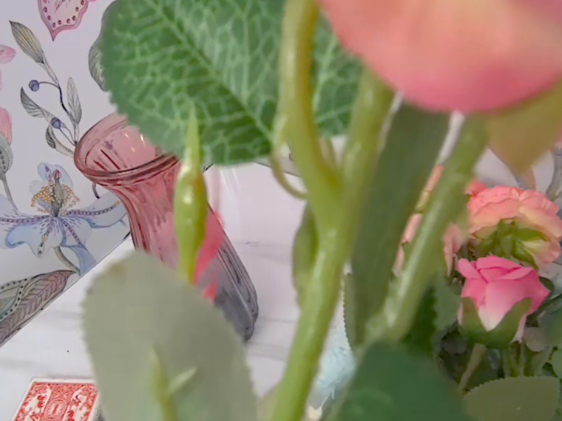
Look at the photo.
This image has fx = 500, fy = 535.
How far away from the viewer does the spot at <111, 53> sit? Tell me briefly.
Approximately 0.086 m.
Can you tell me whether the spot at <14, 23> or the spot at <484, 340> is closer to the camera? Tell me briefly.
The spot at <484, 340>.
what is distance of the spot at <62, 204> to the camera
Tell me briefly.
Maybe 0.636 m.
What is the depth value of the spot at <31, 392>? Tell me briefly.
0.456 m.
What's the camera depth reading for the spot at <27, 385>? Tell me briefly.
About 0.487 m.
